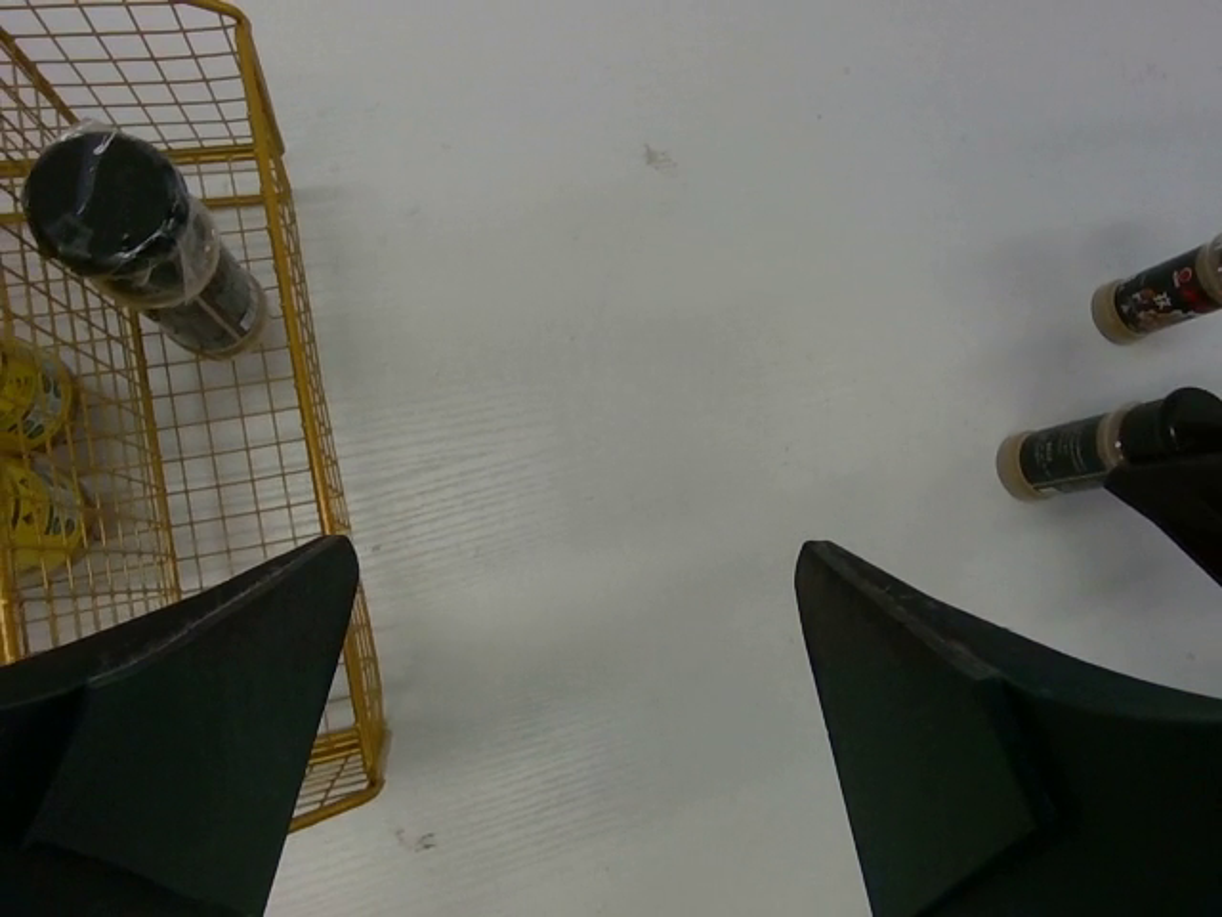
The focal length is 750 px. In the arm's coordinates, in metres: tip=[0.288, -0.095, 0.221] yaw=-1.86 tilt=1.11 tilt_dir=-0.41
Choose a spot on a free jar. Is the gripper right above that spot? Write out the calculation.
Free jar: at (1156, 287)
Where the gripper would land: (482, 596)
Gap right in the picture ≈ 0.363 m
Gap up in the picture ≈ 0.176 m
Picture right, in the arm's axes = (cos(yaw), sin(yaw)) = (cos(-1.86), sin(-1.86)) = (-0.285, -0.958)
Picture up, in the arm's axes = (-sin(yaw), cos(yaw)) = (0.958, -0.285)
Move = gap right × picture right + gap up × picture up = 0.363 × (-0.285, -0.958) + 0.176 × (0.958, -0.285) = (0.065, -0.398) m
New position = tip + move = (0.288, -0.095) + (0.065, -0.398) = (0.353, -0.493) m
Distance to move = √(0.065² + (-0.398)²) = 0.403 m
Lined up (within 0.02 m)? 0.403 ≥ 0.02, so no
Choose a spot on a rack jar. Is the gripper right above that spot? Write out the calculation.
Rack jar: at (144, 230)
Where the gripper would land: (482, 596)
Gap right in the picture ≈ -0.110 m
Gap up in the picture ≈ 0.092 m
Picture right, in the arm's axes = (cos(yaw), sin(yaw)) = (cos(-1.86), sin(-1.86)) = (-0.285, -0.958)
Picture up, in the arm's axes = (-sin(yaw), cos(yaw)) = (0.958, -0.285)
Move = gap right × picture right + gap up × picture up = -0.110 × (-0.285, -0.958) + 0.092 × (0.958, -0.285) = (0.119, 0.079) m
New position = tip + move = (0.288, -0.095) + (0.119, 0.079) = (0.407, -0.016) m
Distance to move = √(0.119² + 0.079²) = 0.143 m
Lined up (within 0.02 m)? 0.143 ≥ 0.02, so no
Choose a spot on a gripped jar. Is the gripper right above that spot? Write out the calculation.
Gripped jar: at (1060, 457)
Where the gripper would land: (482, 596)
Gap right in the picture ≈ 0.286 m
Gap up in the picture ≈ 0.074 m
Picture right, in the arm's axes = (cos(yaw), sin(yaw)) = (cos(-1.86), sin(-1.86)) = (-0.285, -0.958)
Picture up, in the arm's axes = (-sin(yaw), cos(yaw)) = (0.958, -0.285)
Move = gap right × picture right + gap up × picture up = 0.286 × (-0.285, -0.958) + 0.074 × (0.958, -0.285) = (-0.011, -0.295) m
New position = tip + move = (0.288, -0.095) + (-0.011, -0.295) = (0.277, -0.390) m
Distance to move = √((-0.011)² + (-0.295)²) = 0.295 m
Lined up (within 0.02 m)? 0.295 ≥ 0.02, so no
